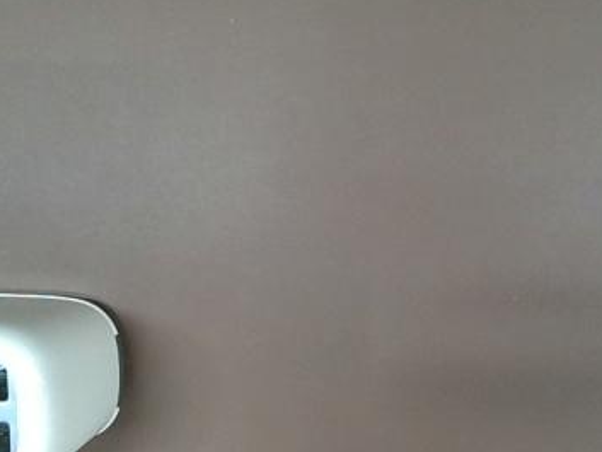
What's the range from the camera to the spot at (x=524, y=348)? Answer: Close to 60.7 centimeters.
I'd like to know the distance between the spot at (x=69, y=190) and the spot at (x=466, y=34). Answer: It comes to 39.1 centimeters.
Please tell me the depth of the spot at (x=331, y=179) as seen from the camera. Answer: That's 61.7 centimeters.
